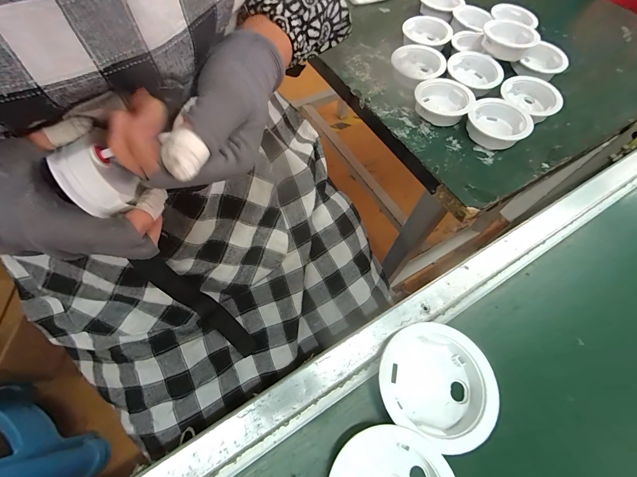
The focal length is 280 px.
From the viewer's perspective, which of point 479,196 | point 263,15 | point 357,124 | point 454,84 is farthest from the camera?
point 357,124

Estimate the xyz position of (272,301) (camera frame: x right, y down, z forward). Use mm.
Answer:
(-61, 85, 382)

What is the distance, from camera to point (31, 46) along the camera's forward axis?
0.126 metres

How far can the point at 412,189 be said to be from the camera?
4.010 ft

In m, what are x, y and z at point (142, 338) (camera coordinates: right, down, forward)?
(-0.200, 0.113, 0.323)

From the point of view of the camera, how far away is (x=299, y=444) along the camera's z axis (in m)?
0.182

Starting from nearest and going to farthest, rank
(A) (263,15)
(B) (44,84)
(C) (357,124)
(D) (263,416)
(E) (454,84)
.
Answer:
(B) (44,84), (D) (263,416), (A) (263,15), (E) (454,84), (C) (357,124)

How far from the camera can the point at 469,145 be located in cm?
35.0

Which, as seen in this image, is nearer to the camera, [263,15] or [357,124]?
[263,15]

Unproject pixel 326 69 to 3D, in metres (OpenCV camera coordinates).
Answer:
(0.012, -0.252, 0.424)

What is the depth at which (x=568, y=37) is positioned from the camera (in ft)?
1.601

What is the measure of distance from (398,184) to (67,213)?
1229mm

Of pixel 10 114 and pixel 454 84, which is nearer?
pixel 10 114

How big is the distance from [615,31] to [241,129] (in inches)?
27.99

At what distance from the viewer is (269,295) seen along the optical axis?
0.382m

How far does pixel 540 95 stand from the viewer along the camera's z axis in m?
0.375

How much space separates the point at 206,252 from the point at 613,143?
0.574 metres

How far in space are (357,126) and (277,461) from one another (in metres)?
1.405

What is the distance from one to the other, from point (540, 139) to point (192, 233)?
0.425 metres

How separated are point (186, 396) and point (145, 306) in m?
0.115

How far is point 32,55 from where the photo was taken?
0.127 m

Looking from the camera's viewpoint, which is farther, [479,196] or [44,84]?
[479,196]

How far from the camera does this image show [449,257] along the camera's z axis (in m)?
1.081
